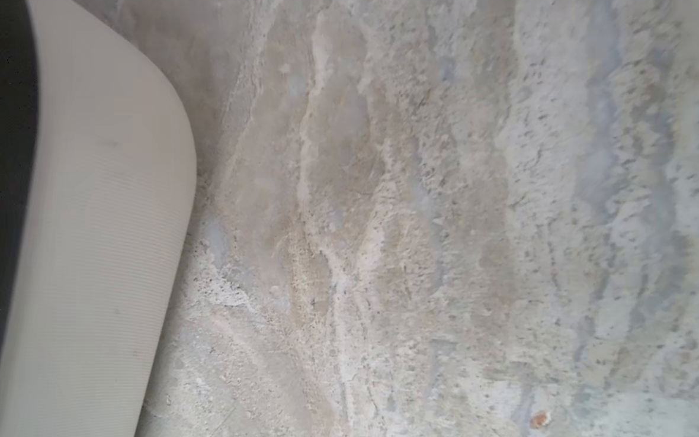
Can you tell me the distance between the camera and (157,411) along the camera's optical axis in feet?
0.582

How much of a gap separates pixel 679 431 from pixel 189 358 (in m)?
0.177

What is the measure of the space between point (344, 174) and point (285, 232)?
3.2cm

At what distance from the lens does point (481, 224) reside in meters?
0.142

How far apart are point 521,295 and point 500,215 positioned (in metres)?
0.025

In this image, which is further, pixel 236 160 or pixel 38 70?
pixel 236 160

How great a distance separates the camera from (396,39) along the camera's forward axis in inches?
6.03

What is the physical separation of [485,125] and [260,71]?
0.286 ft

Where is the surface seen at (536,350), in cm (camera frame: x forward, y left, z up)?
(13.6, -5.9, -4.1)

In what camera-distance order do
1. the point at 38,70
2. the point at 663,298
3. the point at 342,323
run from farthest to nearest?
the point at 342,323
the point at 663,298
the point at 38,70

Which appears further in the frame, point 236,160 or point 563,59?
point 236,160

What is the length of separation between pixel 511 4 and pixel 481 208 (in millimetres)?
58

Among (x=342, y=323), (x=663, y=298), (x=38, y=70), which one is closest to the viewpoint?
(x=38, y=70)

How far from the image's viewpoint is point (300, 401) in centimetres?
15.7

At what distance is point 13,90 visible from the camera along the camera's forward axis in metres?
0.083

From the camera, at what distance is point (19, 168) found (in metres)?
0.085

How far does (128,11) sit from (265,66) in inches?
3.12

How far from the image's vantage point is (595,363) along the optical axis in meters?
0.131

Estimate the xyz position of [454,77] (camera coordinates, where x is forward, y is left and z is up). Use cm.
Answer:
(14.7, -3.2, 4.1)

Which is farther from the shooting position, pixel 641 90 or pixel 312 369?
pixel 312 369

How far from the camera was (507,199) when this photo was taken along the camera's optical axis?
0.141 meters

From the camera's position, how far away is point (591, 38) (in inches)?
5.41

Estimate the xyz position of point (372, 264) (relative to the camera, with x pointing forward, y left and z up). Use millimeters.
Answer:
(151, -7, -17)
